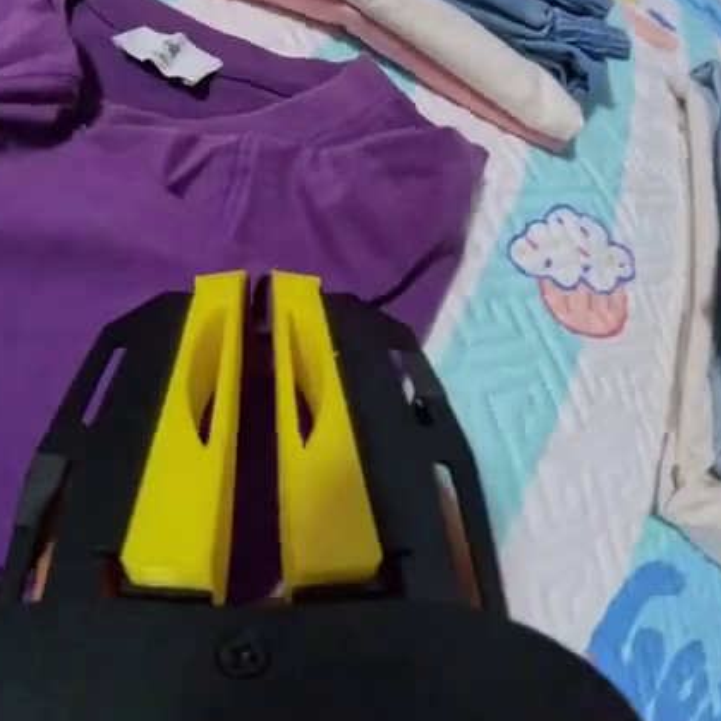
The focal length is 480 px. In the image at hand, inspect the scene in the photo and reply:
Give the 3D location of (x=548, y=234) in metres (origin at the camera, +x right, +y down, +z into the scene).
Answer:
(0.111, -0.069, 0.268)

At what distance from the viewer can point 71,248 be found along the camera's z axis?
17.0 centimetres

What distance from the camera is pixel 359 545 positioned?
6.9cm

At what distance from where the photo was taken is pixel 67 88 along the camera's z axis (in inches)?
7.47

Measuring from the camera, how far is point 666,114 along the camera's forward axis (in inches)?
14.02

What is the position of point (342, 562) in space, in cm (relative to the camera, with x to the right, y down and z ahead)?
(-0.2, 2.9, 6.7)

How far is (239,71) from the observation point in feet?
0.763

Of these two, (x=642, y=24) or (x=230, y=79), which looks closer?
(x=230, y=79)

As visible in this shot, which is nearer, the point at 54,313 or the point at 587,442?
the point at 54,313

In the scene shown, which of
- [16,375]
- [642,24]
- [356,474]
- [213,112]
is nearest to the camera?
[356,474]

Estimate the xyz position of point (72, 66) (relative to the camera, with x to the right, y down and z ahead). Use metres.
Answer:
(-0.151, -0.157, 0.196)

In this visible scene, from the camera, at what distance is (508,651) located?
0.178 feet

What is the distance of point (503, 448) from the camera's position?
224mm

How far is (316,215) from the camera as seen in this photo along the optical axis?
20.9 centimetres

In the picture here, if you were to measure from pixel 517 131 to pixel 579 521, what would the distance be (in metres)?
0.227

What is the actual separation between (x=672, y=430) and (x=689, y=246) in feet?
0.451

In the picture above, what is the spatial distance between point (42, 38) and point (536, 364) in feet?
1.075

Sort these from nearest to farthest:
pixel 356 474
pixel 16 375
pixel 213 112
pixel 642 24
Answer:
pixel 356 474 → pixel 16 375 → pixel 213 112 → pixel 642 24

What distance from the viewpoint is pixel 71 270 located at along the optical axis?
0.171 meters

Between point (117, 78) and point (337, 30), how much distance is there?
0.497ft

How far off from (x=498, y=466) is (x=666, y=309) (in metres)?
0.165

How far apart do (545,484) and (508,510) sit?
0.93 inches

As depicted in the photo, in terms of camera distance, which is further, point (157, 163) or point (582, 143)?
point (582, 143)
